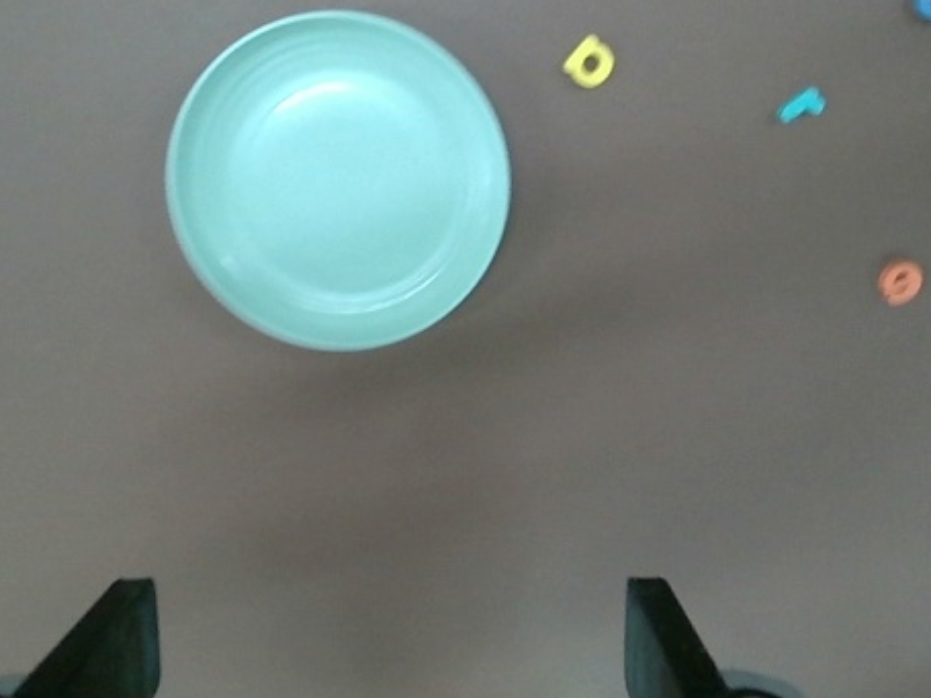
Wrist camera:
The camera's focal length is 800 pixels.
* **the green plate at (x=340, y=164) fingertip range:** 346 mm
